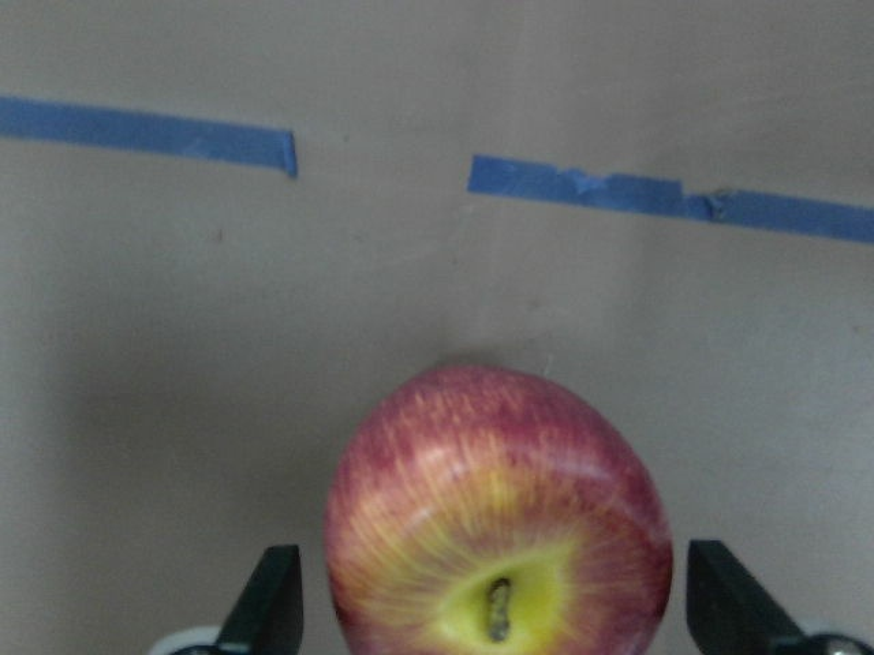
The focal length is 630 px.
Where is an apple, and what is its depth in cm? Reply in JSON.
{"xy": [496, 524], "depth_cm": 12.2}
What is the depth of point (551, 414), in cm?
13.2
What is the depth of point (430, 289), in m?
0.178
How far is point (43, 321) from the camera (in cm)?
17.2
